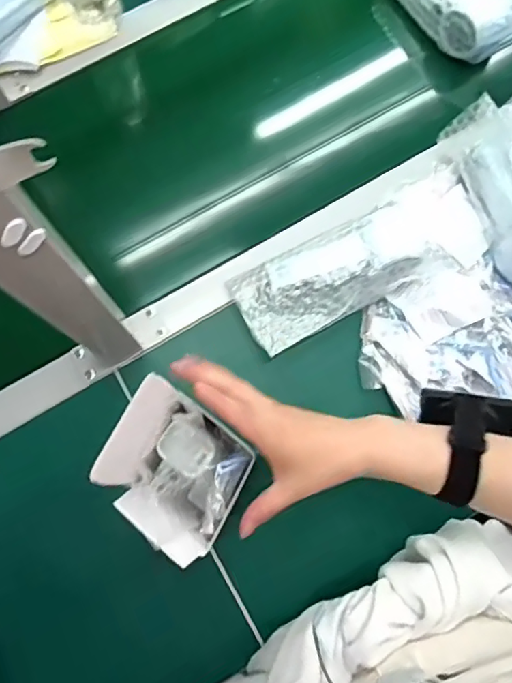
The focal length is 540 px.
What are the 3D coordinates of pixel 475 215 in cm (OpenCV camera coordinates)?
(23.1, -13.3, 57.7)

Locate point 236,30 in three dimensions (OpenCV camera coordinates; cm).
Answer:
(-4.2, -68.6, 115.6)

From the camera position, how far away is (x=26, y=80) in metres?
0.613

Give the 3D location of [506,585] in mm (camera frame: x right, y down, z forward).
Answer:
(171, 166, 391)

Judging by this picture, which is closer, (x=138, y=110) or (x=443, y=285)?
(x=443, y=285)

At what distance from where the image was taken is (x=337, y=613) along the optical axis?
0.405m

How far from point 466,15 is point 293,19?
0.642m

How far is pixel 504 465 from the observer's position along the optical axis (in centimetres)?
40.1

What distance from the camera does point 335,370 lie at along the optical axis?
596mm

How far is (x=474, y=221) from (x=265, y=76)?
825 mm

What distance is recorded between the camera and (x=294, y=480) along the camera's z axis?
1.304 feet

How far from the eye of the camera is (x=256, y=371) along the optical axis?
1.992 ft

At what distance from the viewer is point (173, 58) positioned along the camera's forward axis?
1.174 metres

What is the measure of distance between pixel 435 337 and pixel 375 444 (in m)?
0.184

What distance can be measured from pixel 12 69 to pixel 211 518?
55.3 centimetres

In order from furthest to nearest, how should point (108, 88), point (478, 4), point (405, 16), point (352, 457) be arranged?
point (108, 88), point (405, 16), point (478, 4), point (352, 457)

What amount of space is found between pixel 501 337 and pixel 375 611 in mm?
289

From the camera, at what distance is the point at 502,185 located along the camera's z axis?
0.555 metres

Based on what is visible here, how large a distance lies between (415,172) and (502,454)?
1.068 ft

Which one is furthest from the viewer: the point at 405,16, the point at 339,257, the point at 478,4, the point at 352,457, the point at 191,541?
the point at 405,16

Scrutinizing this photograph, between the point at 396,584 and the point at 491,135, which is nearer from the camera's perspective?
the point at 396,584

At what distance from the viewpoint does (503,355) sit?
539 mm

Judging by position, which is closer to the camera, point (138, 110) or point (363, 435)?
point (363, 435)
